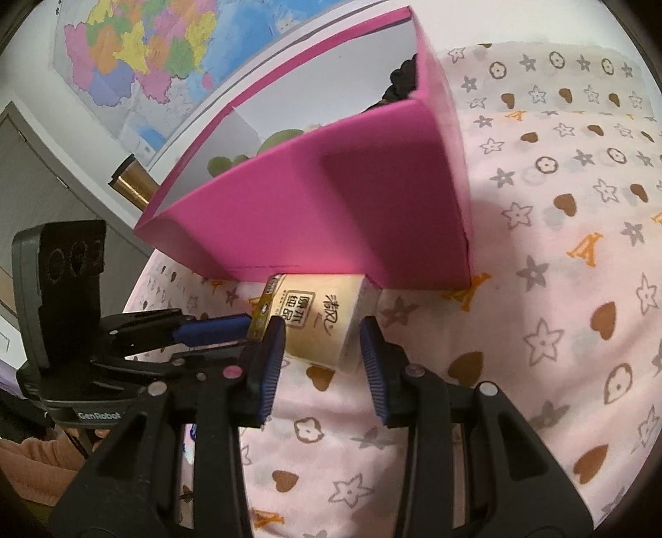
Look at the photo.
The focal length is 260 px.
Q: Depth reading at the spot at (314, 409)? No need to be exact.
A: 5 inches
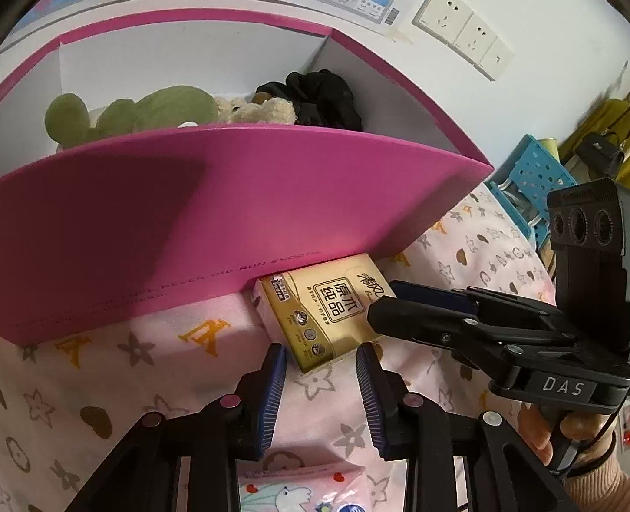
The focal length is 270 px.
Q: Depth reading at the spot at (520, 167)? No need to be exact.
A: 24 inches
